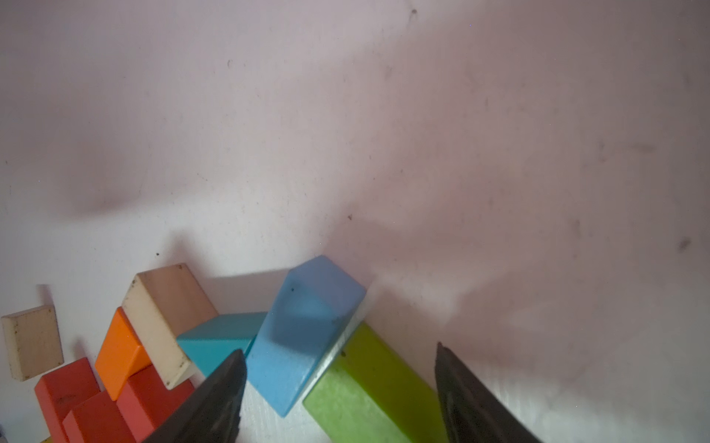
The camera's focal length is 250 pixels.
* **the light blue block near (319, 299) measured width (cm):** 3
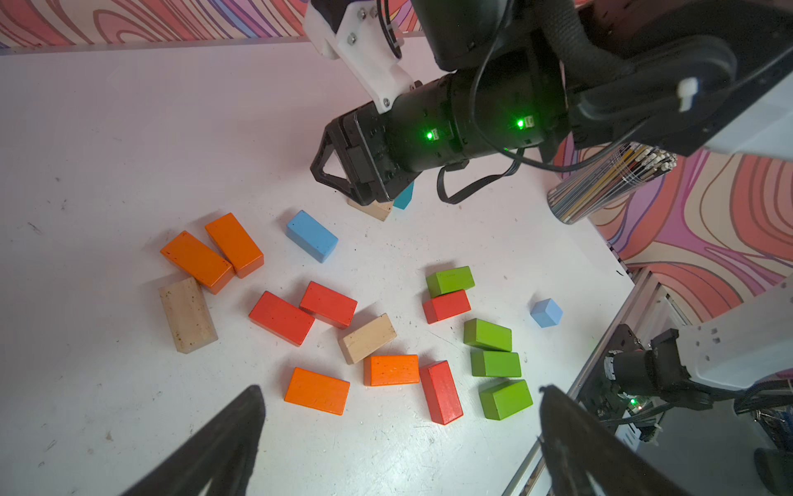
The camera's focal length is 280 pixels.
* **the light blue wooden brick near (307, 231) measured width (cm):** 4
